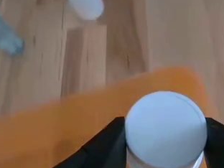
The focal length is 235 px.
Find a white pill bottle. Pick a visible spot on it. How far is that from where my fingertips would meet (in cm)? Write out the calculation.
Where the fingertips would meet: pixel (168, 127), depth ≈ 10.9 cm
White pill bottle: pixel (166, 137), depth ≈ 9.4 cm
Ahead = object depth − fingertip depth = 9.4 − 10.9 = -1.5 cm
Right of the fingertips ≈ -0.2 cm
Down from the fingertips ≈ 0.2 cm
Distance = √(ahead² + right² + down²) = √((-1.5)² + (-0.2)² + 0.2²) = 1.5 cm
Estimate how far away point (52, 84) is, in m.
0.230
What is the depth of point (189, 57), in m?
0.229
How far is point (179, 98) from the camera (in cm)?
10.3
